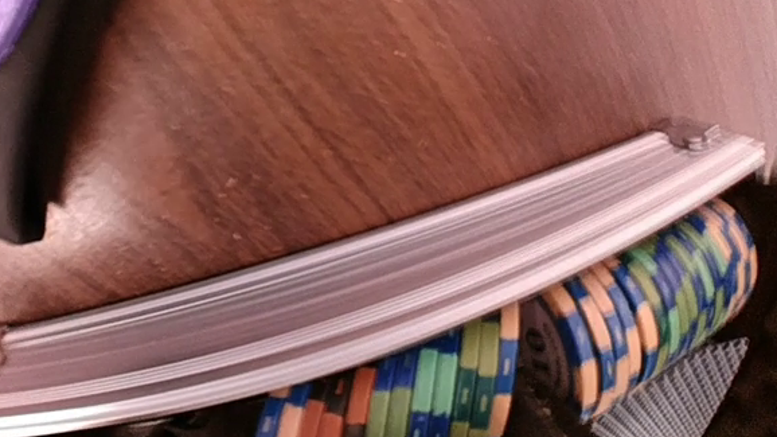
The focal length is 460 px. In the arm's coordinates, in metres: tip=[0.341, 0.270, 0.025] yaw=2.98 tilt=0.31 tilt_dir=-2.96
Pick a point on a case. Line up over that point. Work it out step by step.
Case: pixel (330, 304)
Going straight down, the gripper lands at: (351, 356)
Offset right in the picture ~ -0.009 m
Offset up in the picture ~ 0.034 m
Picture right, in the arm's axes = (cos(yaw), sin(yaw)) = (cos(2.98), sin(2.98)) = (-0.987, 0.161)
Picture up, in the arm's axes = (-sin(yaw), cos(yaw)) = (-0.161, -0.987)
Move = offset right * picture right + offset up * picture up = -0.009 * (-0.987, 0.161) + 0.034 * (-0.161, -0.987) = (0.003, -0.035) m
New position = tip + move = (0.341, 0.270) + (0.003, -0.035) = (0.344, 0.235) m
Length of the move = sqrt(0.003**2 + (-0.035)**2) = 0.035 m
Lined up before moving (within 0.02 m)? 0.035 >= 0.02, so no
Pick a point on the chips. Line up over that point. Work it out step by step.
Chips: pixel (444, 398)
Going straight down, the gripper lands at: (351, 356)
Offset right in the picture ~ 0.005 m
Offset up in the picture ~ 0.023 m (measured in the arm's xy plane; from this camera angle, the point appears below the landing spot)
Picture right, in the arm's axes = (cos(yaw), sin(yaw)) = (cos(2.98), sin(2.98)) = (-0.987, 0.161)
Picture up, in the arm's axes = (-sin(yaw), cos(yaw)) = (-0.161, -0.987)
Move = offset right * picture right + offset up * picture up = 0.005 * (-0.987, 0.161) + 0.023 * (-0.161, -0.987) = (-0.009, -0.022) m
New position = tip + move = (0.341, 0.270) + (-0.009, -0.022) = (0.332, 0.248) m
Length of the move = sqrt((-0.009)**2 + (-0.022)**2) = 0.024 m
Lined up before moving (within 0.02 m)? 0.024 >= 0.02, so no
